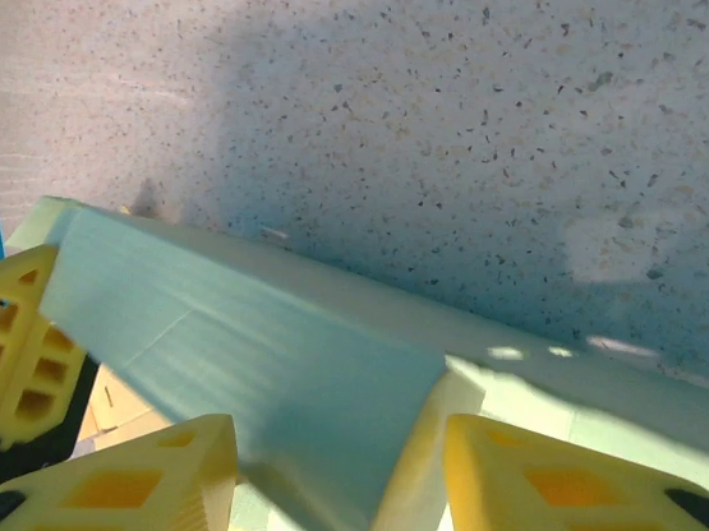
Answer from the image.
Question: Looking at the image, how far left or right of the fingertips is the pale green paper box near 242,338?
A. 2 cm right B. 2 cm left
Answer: B

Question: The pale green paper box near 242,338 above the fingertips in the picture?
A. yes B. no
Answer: A

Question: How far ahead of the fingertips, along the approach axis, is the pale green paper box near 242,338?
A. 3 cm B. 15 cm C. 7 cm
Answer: A

